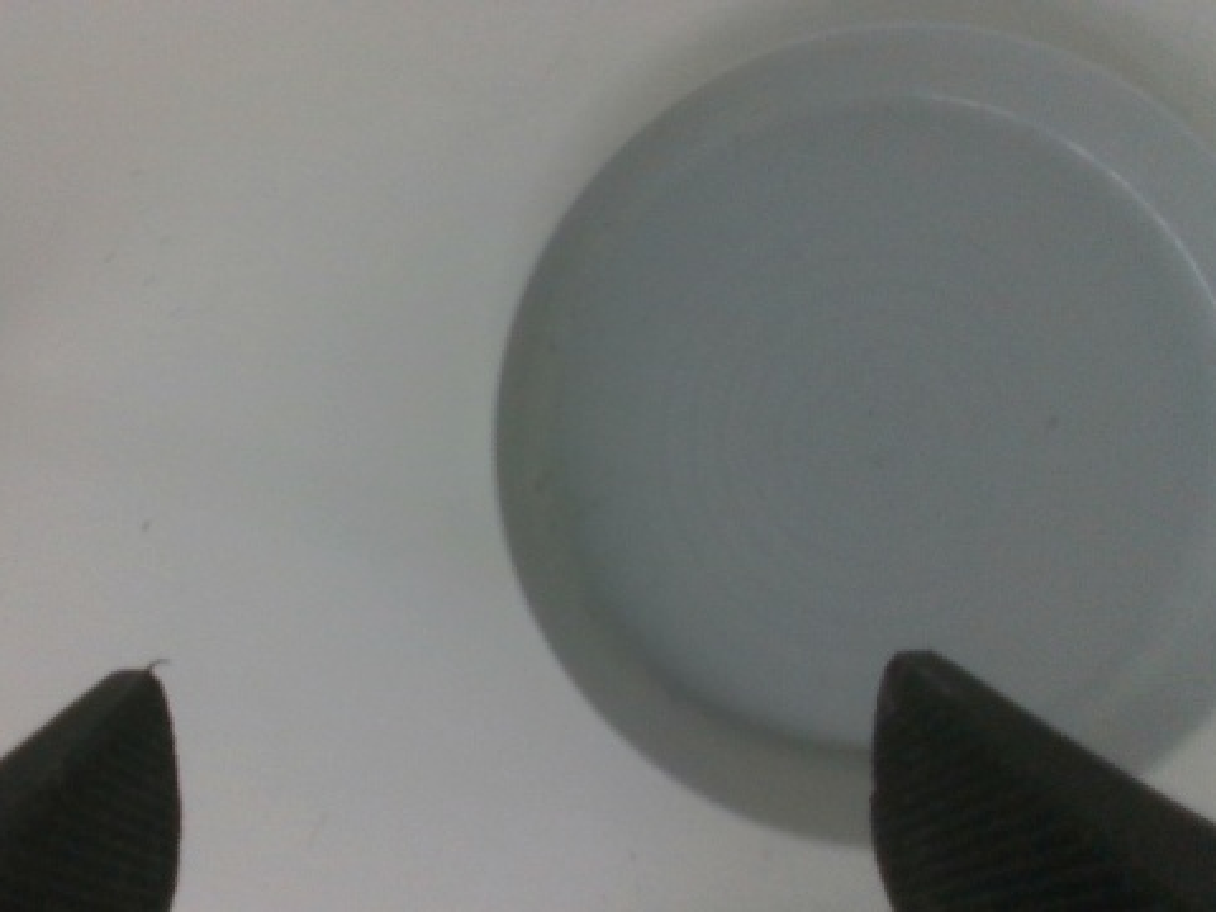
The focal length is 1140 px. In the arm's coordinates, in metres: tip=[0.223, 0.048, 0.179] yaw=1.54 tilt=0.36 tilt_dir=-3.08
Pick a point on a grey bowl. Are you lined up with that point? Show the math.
Grey bowl: at (903, 409)
Where the gripper would land: (534, 561)
Offset right in the picture ≈ 0.088 m
Offset up in the picture ≈ 0.033 m
Picture right, in the arm's axes = (cos(yaw), sin(yaw)) = (cos(1.54), sin(1.54)) = (0.031, 1.000)
Picture up, in the arm's axes = (-sin(yaw), cos(yaw)) = (-1.000, 0.031)
Move = offset right × picture right + offset up × picture up = 0.088 × (0.031, 1.000) + 0.033 × (-1.000, 0.031) = (-0.030, 0.089) m
Goal = tip + move = (0.223, 0.048) + (-0.030, 0.089) = (0.193, 0.137) m
Length of the move = √((-0.030)² + 0.089²) = 0.094 m
Lined up (within 0.02 m)? 0.094 ≥ 0.02, so no
